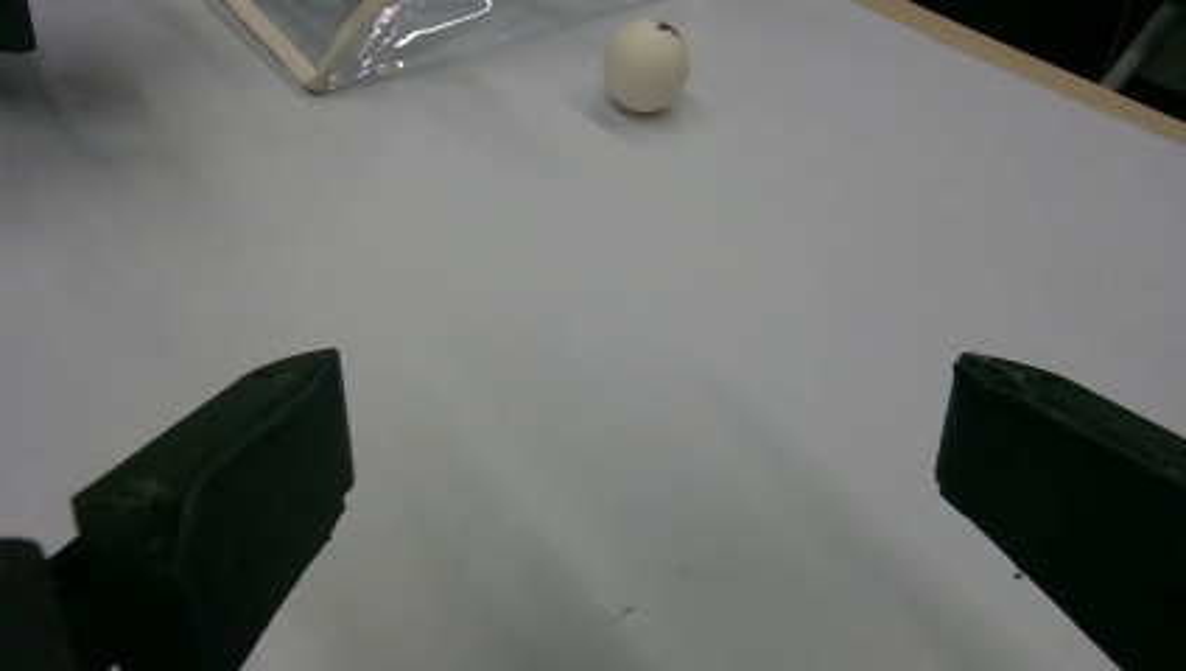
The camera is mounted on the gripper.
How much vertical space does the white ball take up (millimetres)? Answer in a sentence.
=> The white ball rises 38 mm from the table.
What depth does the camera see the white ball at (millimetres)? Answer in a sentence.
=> The depth of the white ball is 264 mm.
